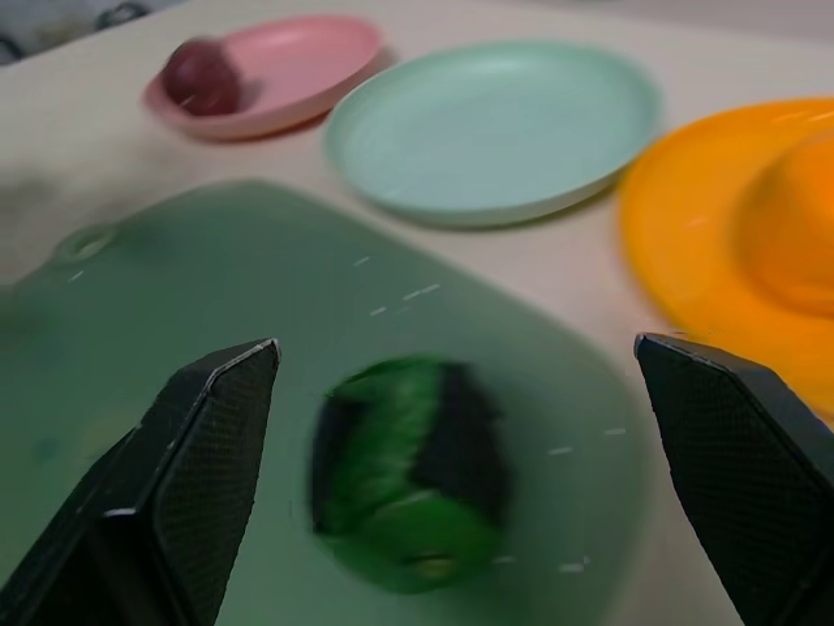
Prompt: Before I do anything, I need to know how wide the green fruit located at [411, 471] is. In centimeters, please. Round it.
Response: 5 centimeters

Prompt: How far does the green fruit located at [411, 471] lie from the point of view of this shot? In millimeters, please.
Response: 119 millimeters

